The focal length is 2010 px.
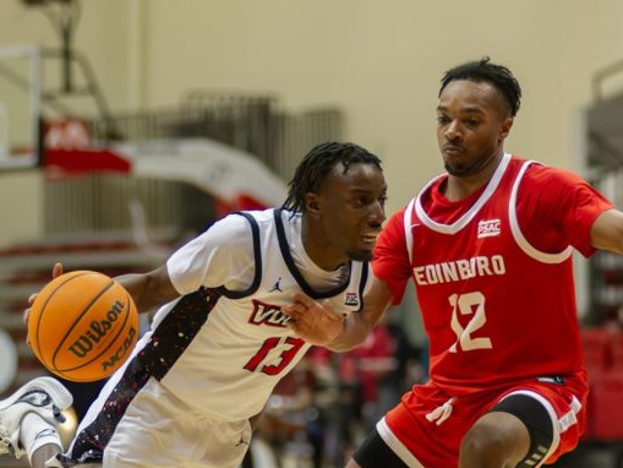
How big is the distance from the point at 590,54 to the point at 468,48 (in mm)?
1629

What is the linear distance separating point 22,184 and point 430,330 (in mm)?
20891

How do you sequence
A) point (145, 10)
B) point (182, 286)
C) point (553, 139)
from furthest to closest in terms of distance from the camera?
1. point (145, 10)
2. point (553, 139)
3. point (182, 286)

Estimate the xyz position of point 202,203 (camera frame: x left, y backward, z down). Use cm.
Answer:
(132, -2438, -36)

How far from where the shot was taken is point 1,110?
78.2 ft

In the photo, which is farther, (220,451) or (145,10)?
(145,10)

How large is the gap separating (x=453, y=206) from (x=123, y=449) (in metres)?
1.19

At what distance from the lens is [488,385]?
5.78 meters

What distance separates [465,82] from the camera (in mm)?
5813

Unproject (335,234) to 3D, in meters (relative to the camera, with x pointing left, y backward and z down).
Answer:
(-0.07, -5.64, 0.00)

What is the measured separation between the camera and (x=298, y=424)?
19.8 metres

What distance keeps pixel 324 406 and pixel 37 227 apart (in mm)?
7418

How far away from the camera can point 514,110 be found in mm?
6024

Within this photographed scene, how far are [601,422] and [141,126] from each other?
11.5 metres

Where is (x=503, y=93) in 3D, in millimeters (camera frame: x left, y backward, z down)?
(-558, -5842, -406)

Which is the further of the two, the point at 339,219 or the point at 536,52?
the point at 536,52

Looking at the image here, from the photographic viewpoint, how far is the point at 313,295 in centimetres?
572

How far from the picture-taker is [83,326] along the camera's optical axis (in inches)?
216

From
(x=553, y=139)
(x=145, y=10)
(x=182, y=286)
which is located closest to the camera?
(x=182, y=286)

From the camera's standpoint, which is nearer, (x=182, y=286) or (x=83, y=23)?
(x=182, y=286)

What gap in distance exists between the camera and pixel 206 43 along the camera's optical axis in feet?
86.6

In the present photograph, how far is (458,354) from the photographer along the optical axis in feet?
19.2

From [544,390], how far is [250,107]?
19235mm
